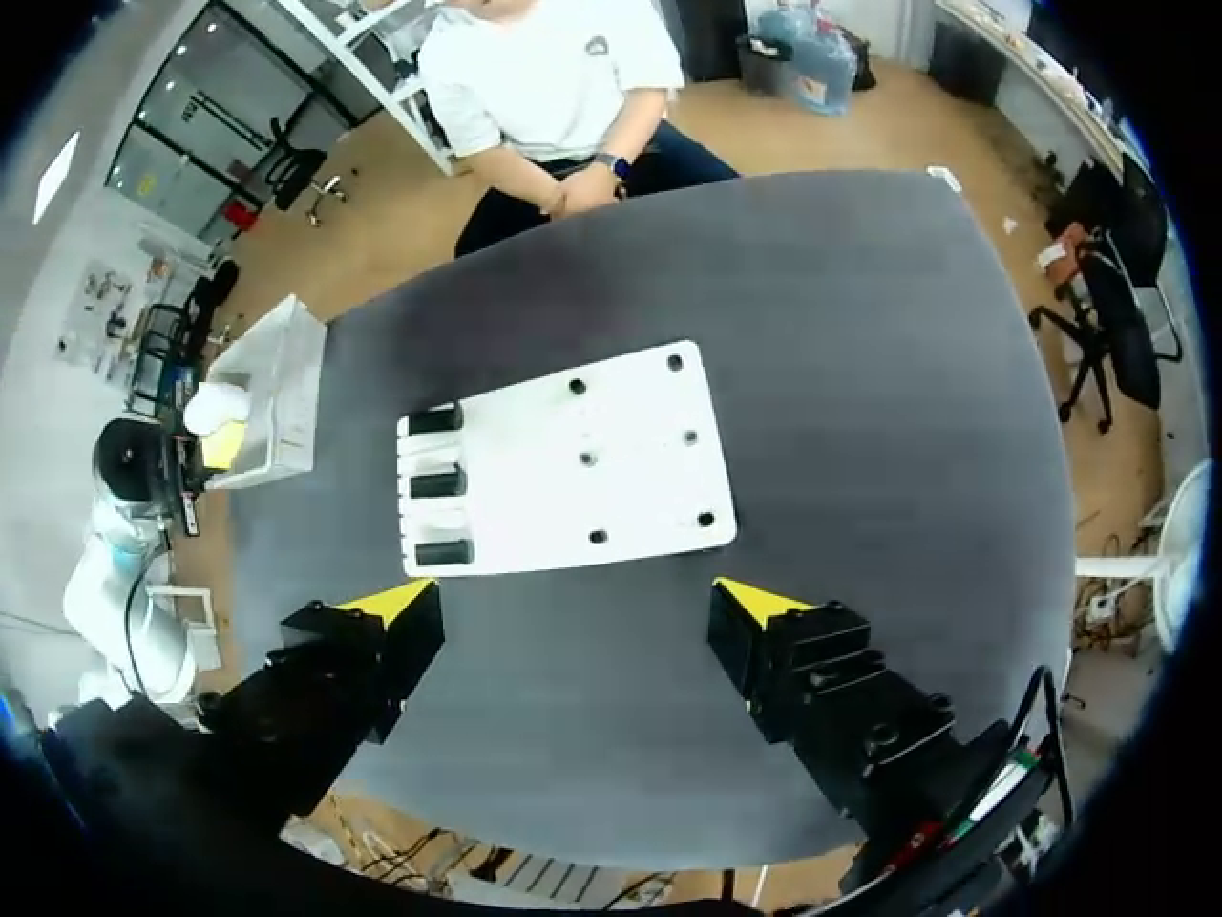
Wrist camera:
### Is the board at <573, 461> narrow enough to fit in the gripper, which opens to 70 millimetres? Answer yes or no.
no

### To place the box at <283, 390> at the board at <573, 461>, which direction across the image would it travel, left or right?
right

